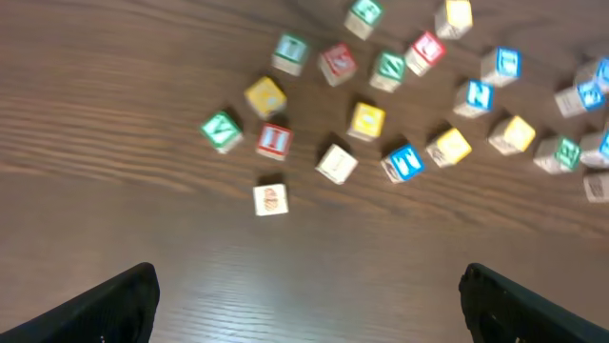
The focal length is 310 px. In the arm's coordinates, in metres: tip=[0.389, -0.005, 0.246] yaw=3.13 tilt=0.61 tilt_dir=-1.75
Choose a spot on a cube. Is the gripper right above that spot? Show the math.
Cube: at (221, 130)
Spot straight below the gripper: (278, 235)
Gap right in the picture ≈ -0.062 m
Gap up in the picture ≈ 0.109 m
Picture right, in the arm's axes = (cos(yaw), sin(yaw)) = (cos(3.13), sin(3.13)) = (-1.000, 0.012)
Picture up, in the arm's axes = (-sin(yaw), cos(yaw)) = (-0.012, -1.000)
Move = gap right × picture right + gap up × picture up = -0.062 × (-1.000, 0.012) + 0.109 × (-0.012, -1.000) = (0.061, -0.110) m
New position = tip + move = (0.389, -0.005) + (0.061, -0.110) = (0.450, -0.115) m
Distance to move = √(0.061² + (-0.110)²) = 0.126 m
Lined up (within 0.02 m)? 0.126 ≥ 0.02, so no
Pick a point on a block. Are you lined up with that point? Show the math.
Block: at (337, 165)
Spot straight below the gripper: (278, 235)
Gap right in the picture ≈ 0.059 m
Gap up in the picture ≈ 0.076 m
Picture right, in the arm's axes = (cos(yaw), sin(yaw)) = (cos(3.13), sin(3.13)) = (-1.000, 0.012)
Picture up, in the arm's axes = (-sin(yaw), cos(yaw)) = (-0.012, -1.000)
Move = gap right × picture right + gap up × picture up = 0.059 × (-1.000, 0.012) + 0.076 × (-0.012, -1.000) = (-0.060, -0.075) m
New position = tip + move = (0.389, -0.005) + (-0.060, -0.075) = (0.329, -0.080) m
Distance to move = √((-0.060)² + (-0.075)²) = 0.096 m
Lined up (within 0.02 m)? 0.096 ≥ 0.02, so no
